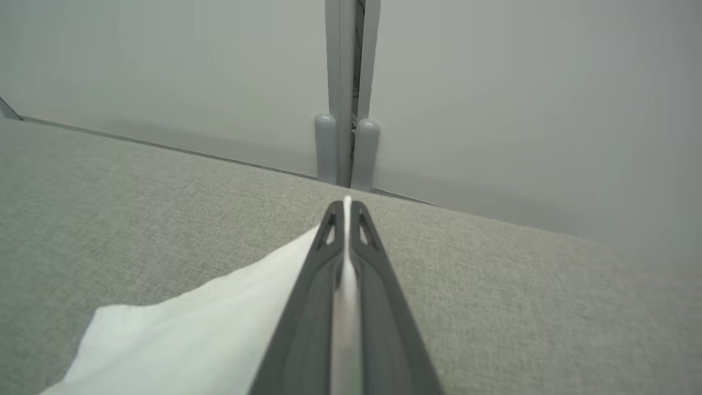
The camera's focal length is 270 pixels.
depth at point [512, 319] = 0.141 m
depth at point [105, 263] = 0.143 m
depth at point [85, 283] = 0.134 m
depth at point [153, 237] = 0.159 m
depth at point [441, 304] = 0.145 m
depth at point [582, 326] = 0.142 m
